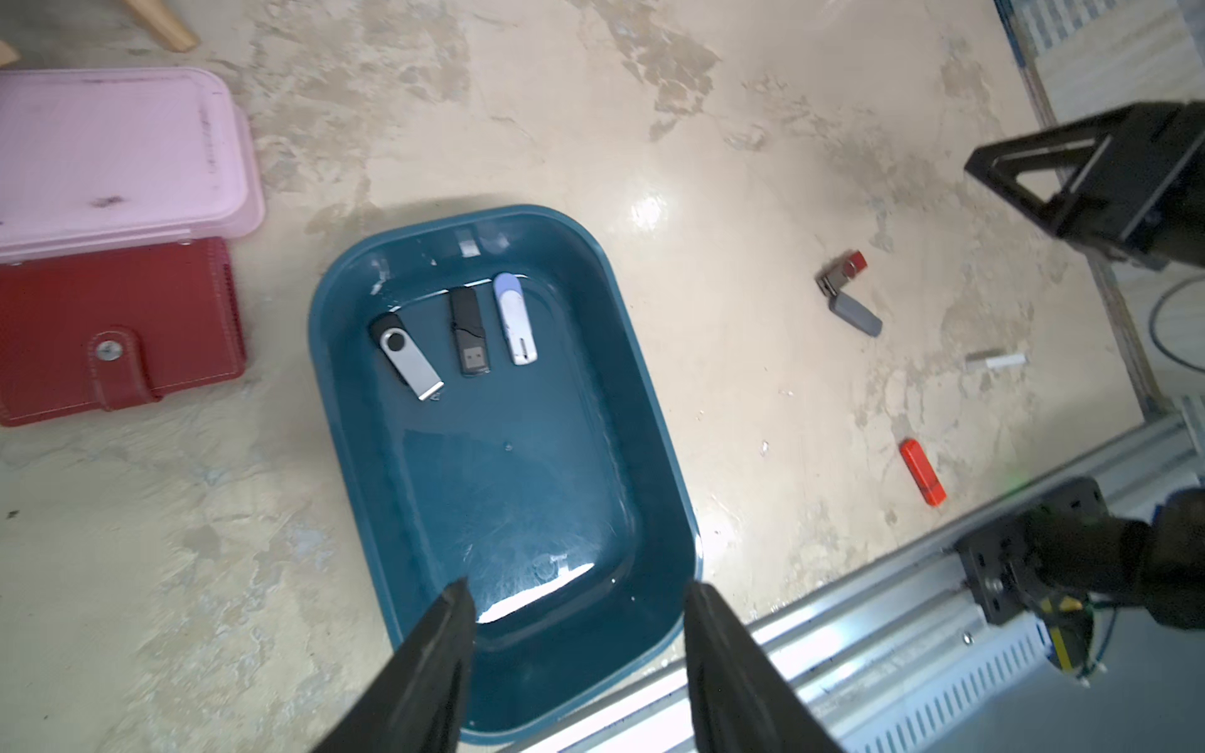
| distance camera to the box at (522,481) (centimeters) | 27.7 |
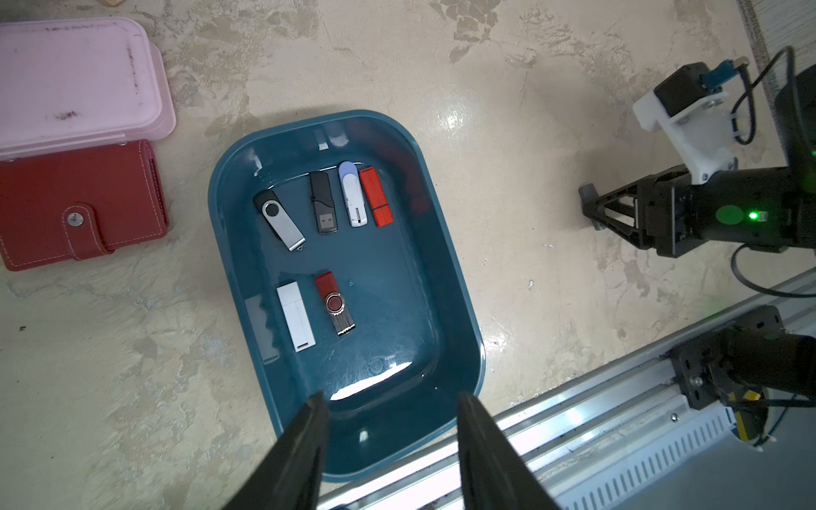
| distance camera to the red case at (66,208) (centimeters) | 21.4 |
